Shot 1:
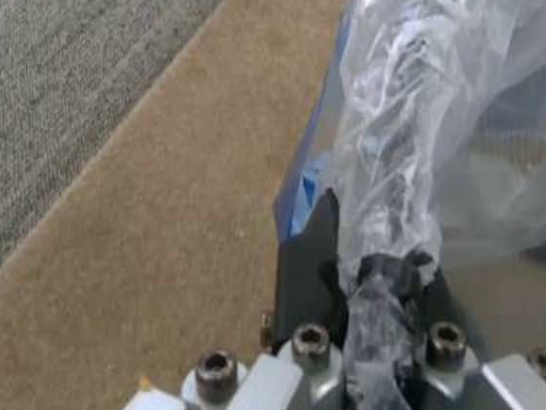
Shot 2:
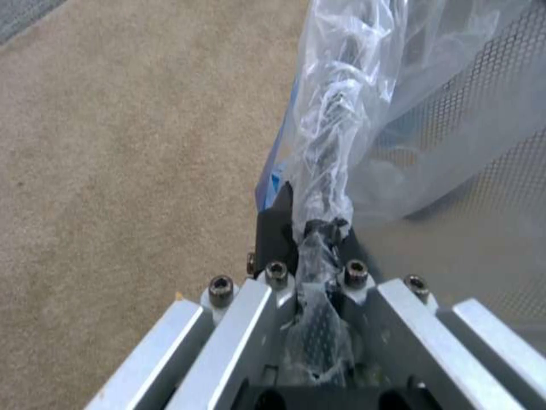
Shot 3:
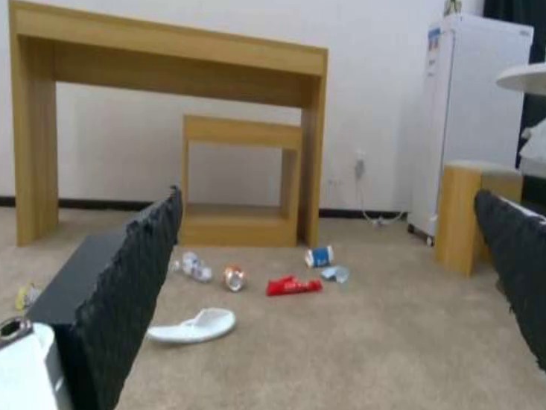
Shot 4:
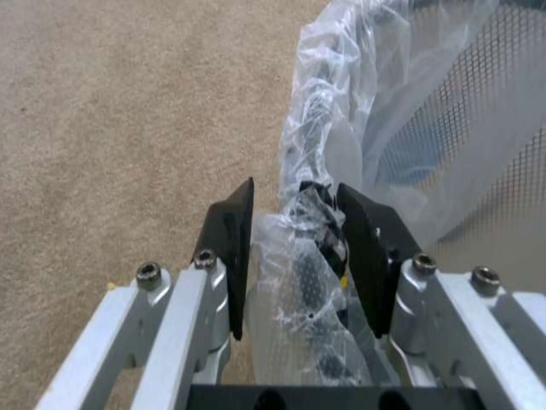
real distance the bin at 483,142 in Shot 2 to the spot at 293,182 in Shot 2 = 158 millimeters
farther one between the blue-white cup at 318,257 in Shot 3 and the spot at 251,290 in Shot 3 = The blue-white cup at 318,257 in Shot 3
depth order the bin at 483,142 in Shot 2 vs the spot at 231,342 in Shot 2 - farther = The bin at 483,142 in Shot 2
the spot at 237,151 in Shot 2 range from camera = 550 millimeters
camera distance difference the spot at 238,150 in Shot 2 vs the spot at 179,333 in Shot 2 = 476 millimeters
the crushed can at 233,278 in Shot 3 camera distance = 1339 millimeters
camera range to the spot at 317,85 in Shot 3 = 1803 millimeters
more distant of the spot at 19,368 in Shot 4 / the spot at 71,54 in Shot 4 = The spot at 71,54 in Shot 4
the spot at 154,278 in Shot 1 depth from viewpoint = 411 millimeters
